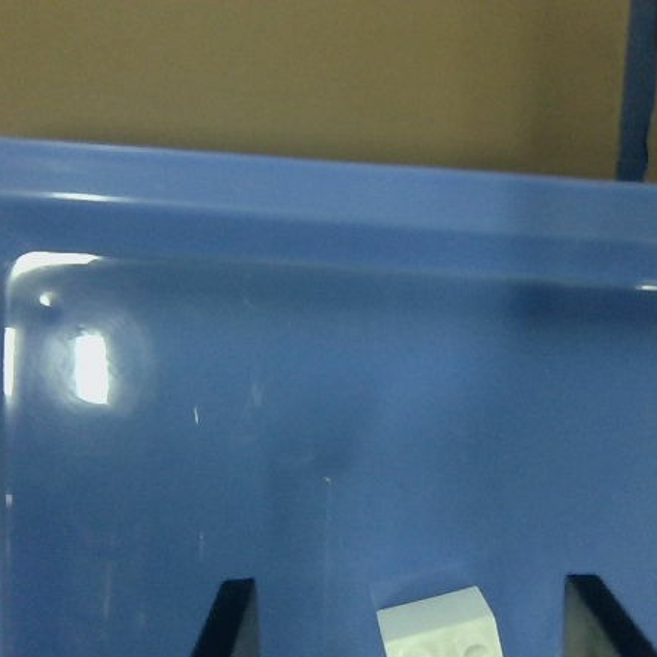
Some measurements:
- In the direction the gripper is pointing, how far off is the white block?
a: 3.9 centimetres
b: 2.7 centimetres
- b
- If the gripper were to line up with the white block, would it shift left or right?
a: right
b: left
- a
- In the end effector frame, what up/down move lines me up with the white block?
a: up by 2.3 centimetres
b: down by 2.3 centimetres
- b
